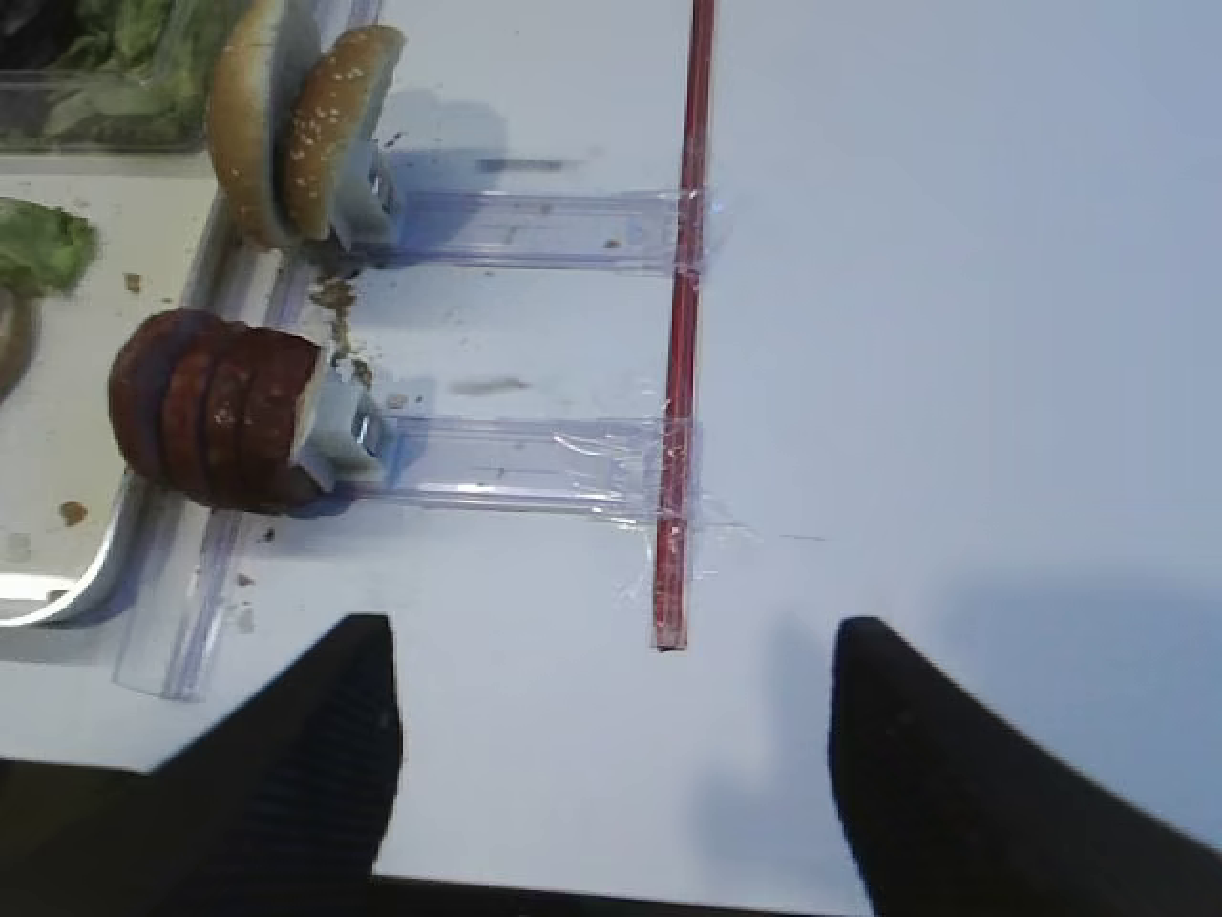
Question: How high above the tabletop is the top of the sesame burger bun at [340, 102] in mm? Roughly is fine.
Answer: 91

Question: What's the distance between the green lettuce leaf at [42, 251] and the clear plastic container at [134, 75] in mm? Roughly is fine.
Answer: 82

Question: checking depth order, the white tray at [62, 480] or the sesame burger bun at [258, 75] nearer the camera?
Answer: sesame burger bun

